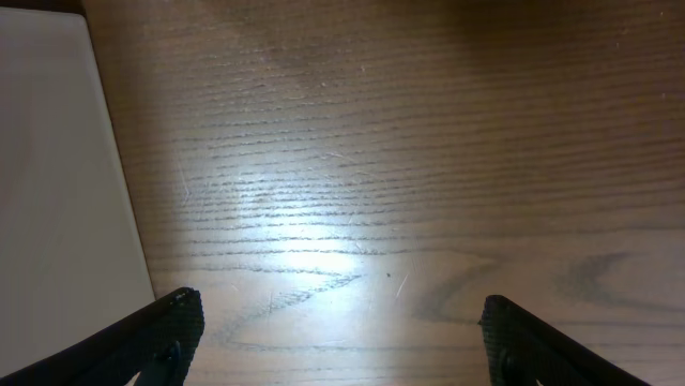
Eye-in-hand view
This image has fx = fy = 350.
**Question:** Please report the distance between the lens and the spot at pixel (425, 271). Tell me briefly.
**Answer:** 21.3 cm.

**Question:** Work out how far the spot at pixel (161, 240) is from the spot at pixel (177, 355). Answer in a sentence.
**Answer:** I'd say 13.5 cm.

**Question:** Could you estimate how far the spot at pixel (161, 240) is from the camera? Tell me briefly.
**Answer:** 20.2 cm, roughly.

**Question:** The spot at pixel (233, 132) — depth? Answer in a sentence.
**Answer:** The spot at pixel (233, 132) sits about 17.7 cm away.

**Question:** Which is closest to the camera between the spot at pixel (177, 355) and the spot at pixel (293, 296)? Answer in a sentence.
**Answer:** That's the spot at pixel (177, 355).

